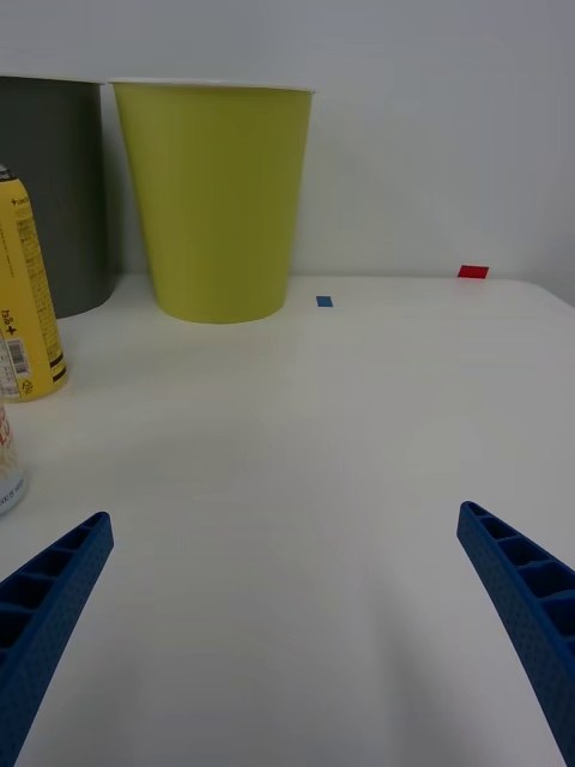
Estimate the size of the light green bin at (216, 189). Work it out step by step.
Actual size ≈ 22.6 cm
Opposite edges: (196, 320), (212, 84)
Size in pixels = √((212 - 196)² + (320 - 84)²) = 237 px
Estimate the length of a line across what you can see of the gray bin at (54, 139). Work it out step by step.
Actual size ≈ 22.6 cm
Opposite edges: (46, 79), (63, 317)
Size in pixels = √((63 - 46)² + (317 - 79)²) = 239 px
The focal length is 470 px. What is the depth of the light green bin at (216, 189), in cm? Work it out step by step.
Depth = focal length · actual size / size in pixels = 470 · 22.6 / 237 = 44.8 cm
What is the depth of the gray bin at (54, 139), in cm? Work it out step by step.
Depth = focal length · actual size / size in pixels = 470 · 22.6 / 239 = 44.4 cm
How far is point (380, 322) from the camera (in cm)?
54.6
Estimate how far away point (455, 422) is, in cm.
37.9
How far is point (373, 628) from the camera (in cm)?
22.6
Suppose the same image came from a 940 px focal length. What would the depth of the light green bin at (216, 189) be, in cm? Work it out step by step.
Depth = focal length · actual size / size in pixels = 940 · 22.6 / 237 = 89.6 cm
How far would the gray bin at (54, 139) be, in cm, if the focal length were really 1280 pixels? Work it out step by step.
Depth = focal length · actual size / size in pixels = 1280 · 22.6 / 239 = 121.0 cm
